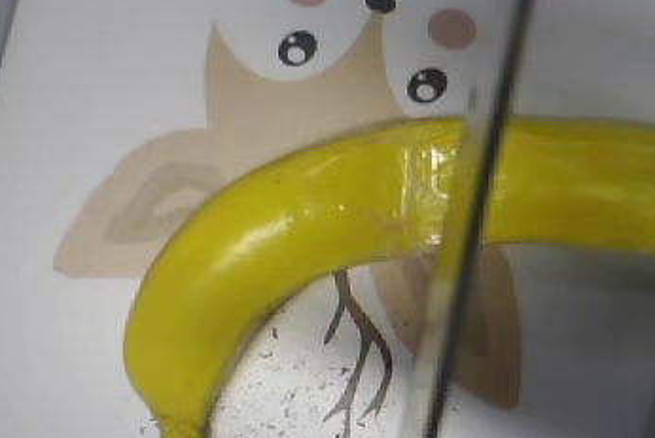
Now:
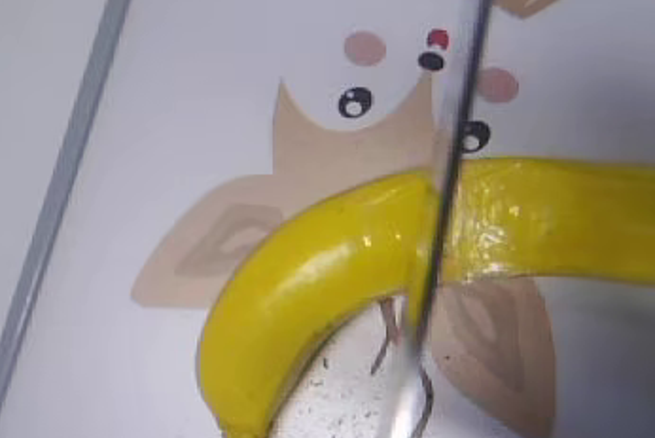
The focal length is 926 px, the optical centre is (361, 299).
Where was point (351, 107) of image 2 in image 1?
[293, 53]
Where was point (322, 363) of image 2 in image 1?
[271, 333]
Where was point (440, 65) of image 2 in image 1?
[391, 7]
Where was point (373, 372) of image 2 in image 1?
[327, 341]
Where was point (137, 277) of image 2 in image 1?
[61, 245]
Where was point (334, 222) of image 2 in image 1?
[283, 186]
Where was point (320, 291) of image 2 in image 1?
[272, 262]
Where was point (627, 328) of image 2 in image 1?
[593, 288]
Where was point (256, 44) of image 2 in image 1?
out of view
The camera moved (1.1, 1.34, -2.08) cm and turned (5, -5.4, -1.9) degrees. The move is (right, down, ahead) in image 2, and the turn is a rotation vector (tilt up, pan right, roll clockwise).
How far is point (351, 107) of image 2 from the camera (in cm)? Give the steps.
In image 1: (293, 53)
Lens distortion: small
With the camera's turn undone = (293, 53) rotated by (-5, 5.4, 1.9) degrees = (388, 138)
Parallax in x = 388 - 351 = 37 px
Pixels from centre = 388 - 361 = 27 px
Depth = (focal length × move right - pixels from centre × move ahead) / parallax = (926 × 1.1 - 27 × (-2.08)) / 37 = (1018.6 - (-56.16)) / 37 = 1074.76 / 37 = 29.0 cm
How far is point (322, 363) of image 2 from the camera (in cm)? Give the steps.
In image 1: (271, 333)
Lens distortion: small
With the camera's turn undone = (271, 333) rotated by (-5, 5.4, 1.9) degrees = (356, 413)
Parallax in y = 413 - 363 = 50 px
Pixels from centre = 413 - 299 = 114 px
Depth = (focal length × move down - pixels from centre × move ahead) / parallax = (926 × 1.34 - 114 × (-2.08)) / 50 = (1240.84 - (-237.12)) / 50 = 1477.96 / 50 = 29.6 cm
